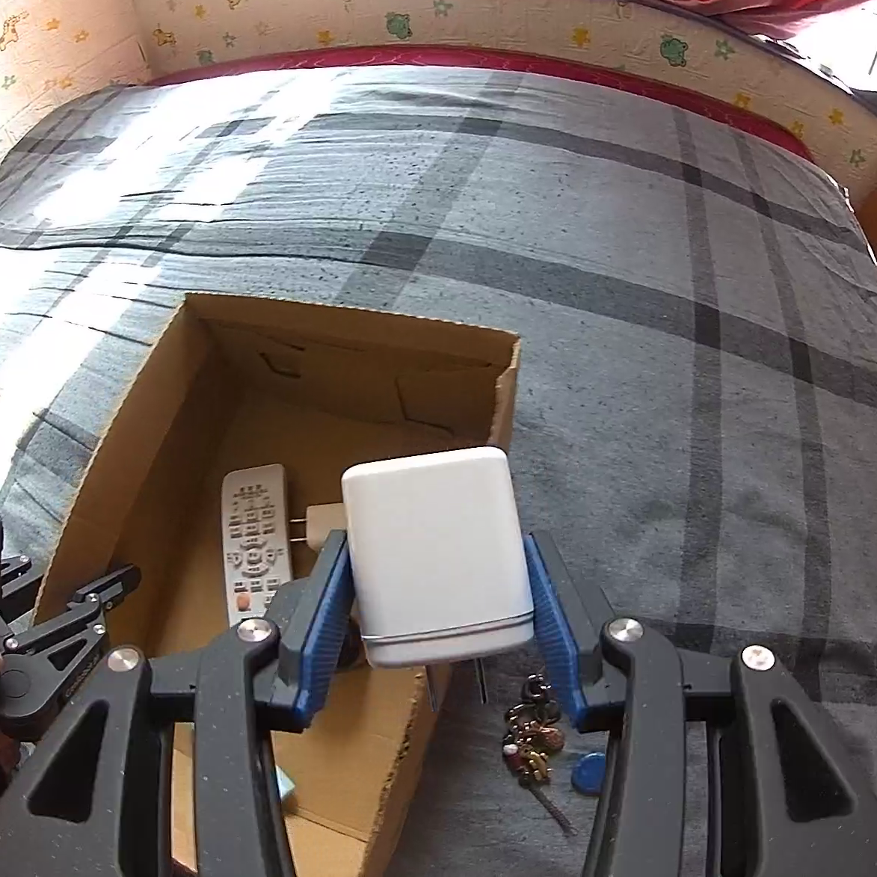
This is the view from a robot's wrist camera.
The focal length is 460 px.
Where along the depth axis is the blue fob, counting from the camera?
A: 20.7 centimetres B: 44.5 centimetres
A: 20.7 centimetres

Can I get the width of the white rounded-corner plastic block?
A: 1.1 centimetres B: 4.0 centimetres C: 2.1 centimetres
B: 4.0 centimetres

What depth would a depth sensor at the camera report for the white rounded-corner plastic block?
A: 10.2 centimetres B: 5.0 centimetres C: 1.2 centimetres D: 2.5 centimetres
A: 10.2 centimetres

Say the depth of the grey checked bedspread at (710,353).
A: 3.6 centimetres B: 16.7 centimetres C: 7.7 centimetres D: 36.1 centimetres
D: 36.1 centimetres

